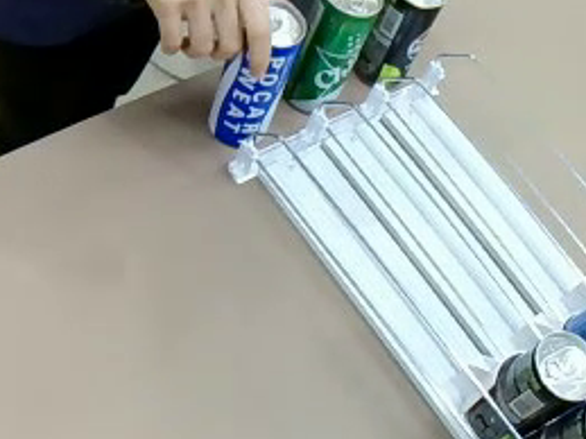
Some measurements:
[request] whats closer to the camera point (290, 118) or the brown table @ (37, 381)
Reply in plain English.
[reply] Closer: the brown table @ (37, 381)
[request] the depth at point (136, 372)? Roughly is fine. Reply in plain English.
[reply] Roughly 578 mm from the viewpoint.
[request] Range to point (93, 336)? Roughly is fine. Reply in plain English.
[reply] Somewhere near 584 mm.
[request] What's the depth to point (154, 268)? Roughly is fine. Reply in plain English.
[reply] It's about 627 mm away.
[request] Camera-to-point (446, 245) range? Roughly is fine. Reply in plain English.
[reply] 709 mm.
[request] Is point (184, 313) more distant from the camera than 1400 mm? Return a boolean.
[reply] False
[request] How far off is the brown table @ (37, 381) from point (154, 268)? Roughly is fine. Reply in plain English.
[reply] Just about 129 mm.
